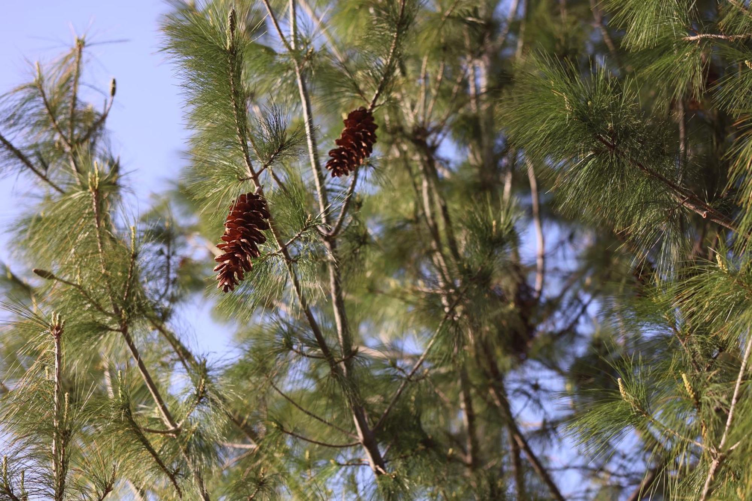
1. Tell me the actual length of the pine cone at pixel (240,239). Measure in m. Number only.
0.13
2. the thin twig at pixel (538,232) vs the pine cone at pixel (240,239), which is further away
thin twig
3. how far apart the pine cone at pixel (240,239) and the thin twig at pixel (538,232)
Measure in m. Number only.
1.24
